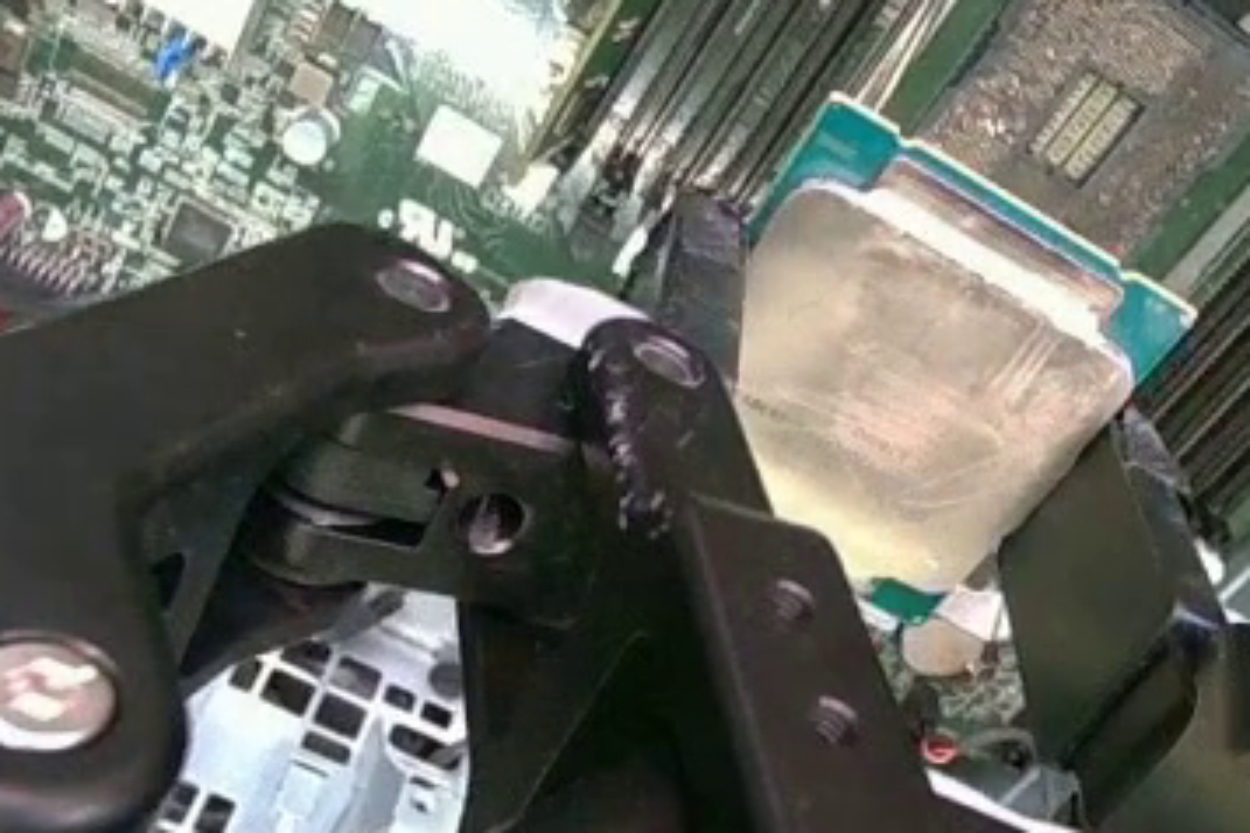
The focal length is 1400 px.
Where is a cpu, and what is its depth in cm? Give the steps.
Location: (922, 372)
Opposite edges: (742, 267), (1065, 470)
Size in pixels = √((1065 - 742)² + (470 - 267)²) = 381 px
Physical size ≈ 4.2 cm
Distance from the camera = focal length · physical size / size in pixels = 1400 · 4.2 / 381 = 15.4 cm
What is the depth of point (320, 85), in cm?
25.3
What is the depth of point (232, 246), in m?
0.275
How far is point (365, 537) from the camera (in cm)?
10.1
